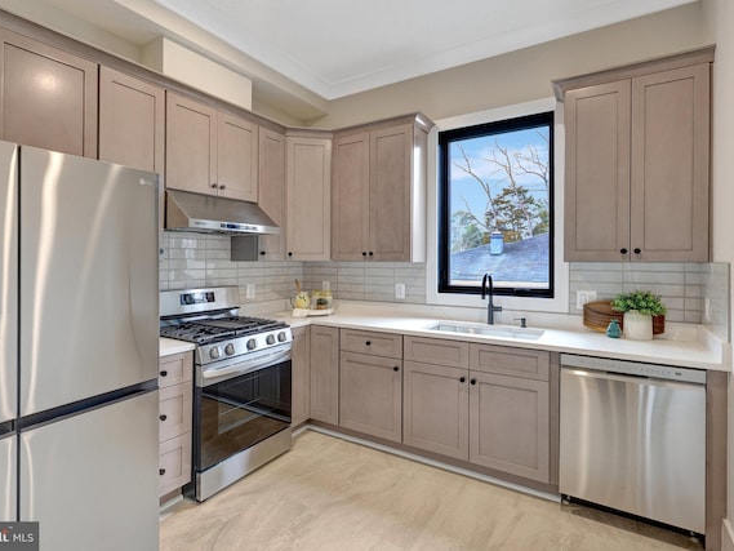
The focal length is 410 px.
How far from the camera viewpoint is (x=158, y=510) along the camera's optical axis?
5.85 ft

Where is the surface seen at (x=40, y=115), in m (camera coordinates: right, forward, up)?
(-1.57, 1.94, 0.77)

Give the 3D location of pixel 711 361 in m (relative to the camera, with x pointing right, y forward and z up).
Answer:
(1.63, 1.95, -0.41)

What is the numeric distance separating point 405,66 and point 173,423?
3.13 m

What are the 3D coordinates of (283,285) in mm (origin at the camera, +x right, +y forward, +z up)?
(-795, 3854, -98)

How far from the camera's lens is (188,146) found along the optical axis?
2653 mm

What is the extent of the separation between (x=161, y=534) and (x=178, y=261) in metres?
1.69

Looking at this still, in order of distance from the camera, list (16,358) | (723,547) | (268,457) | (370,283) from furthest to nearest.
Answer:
(370,283) → (268,457) → (723,547) → (16,358)

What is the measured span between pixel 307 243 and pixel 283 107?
1374 millimetres

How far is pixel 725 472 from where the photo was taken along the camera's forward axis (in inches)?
76.2

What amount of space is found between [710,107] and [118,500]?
3.39m

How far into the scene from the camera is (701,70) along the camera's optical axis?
2.21 metres

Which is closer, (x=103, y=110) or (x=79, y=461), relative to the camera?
(x=79, y=461)

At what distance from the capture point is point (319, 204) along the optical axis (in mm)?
3517

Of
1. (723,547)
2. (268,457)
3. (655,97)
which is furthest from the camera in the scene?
(268,457)

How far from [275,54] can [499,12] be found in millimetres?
1678

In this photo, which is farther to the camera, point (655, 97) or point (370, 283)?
point (370, 283)

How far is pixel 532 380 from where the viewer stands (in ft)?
7.85

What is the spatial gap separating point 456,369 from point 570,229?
1.14 m

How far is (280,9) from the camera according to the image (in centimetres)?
267

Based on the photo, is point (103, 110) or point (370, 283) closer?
point (103, 110)

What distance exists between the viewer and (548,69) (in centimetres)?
291

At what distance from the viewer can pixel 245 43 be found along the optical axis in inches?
118
